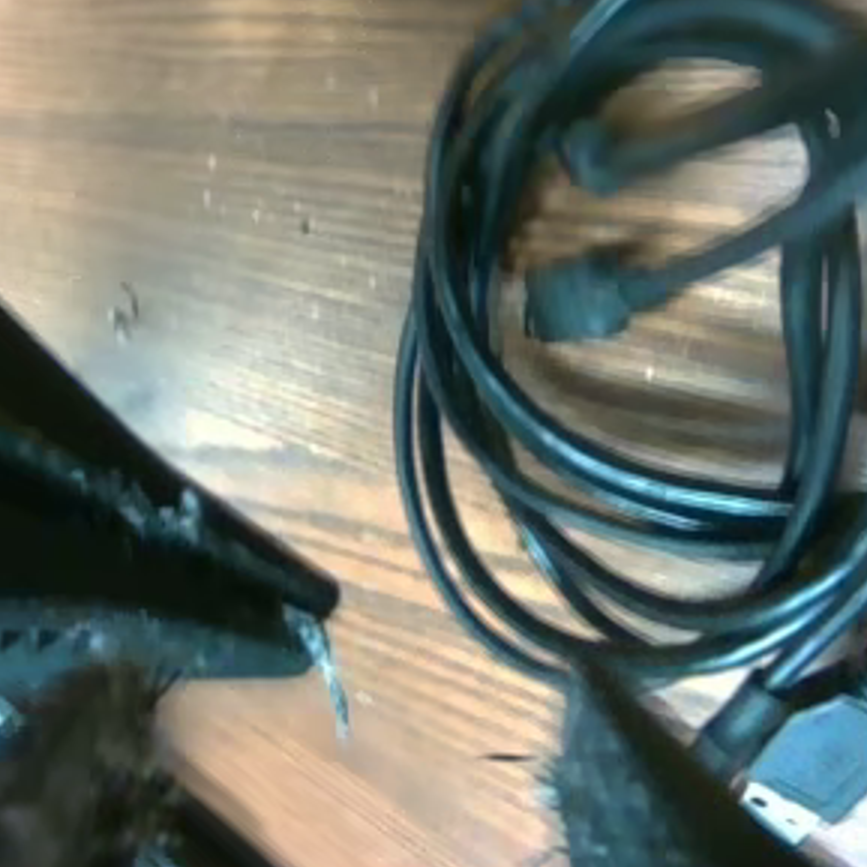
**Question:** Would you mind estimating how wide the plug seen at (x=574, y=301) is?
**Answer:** Around 1.3 centimeters across.

